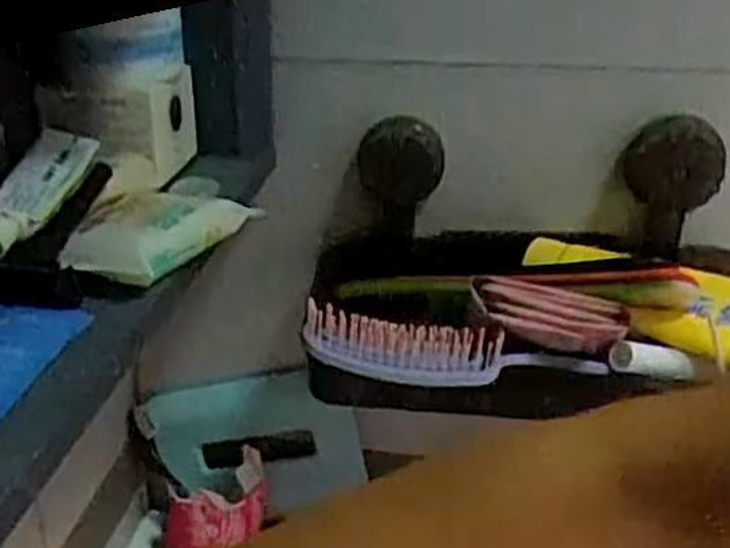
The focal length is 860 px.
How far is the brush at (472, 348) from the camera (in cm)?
48.0
